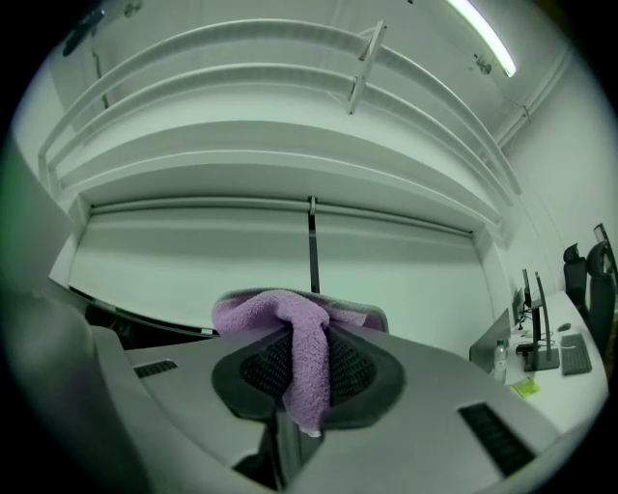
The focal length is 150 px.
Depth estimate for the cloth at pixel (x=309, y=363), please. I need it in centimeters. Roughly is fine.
8 centimeters

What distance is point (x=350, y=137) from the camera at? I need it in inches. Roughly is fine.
25 inches

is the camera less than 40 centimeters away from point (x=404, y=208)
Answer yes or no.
no

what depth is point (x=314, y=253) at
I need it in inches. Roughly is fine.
26 inches

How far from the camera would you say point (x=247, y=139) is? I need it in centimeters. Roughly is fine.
60 centimeters

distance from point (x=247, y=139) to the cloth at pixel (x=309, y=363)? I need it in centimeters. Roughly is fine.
87 centimeters

